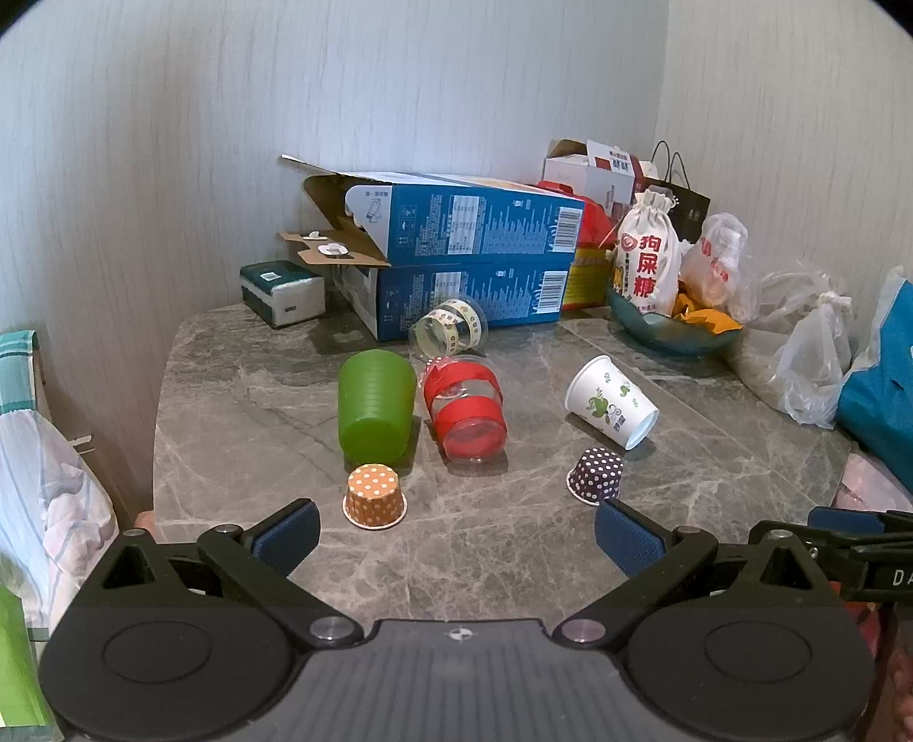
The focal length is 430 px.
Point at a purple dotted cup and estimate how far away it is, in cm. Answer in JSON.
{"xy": [597, 475], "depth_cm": 32.7}
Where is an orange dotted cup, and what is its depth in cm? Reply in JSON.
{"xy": [375, 495], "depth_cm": 28.7}
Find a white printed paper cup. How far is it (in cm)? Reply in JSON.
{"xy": [612, 401], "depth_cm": 38.3}
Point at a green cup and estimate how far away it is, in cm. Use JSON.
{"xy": [374, 407], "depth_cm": 32.7}
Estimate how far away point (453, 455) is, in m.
0.356
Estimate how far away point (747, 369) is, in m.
0.544
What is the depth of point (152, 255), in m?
0.510
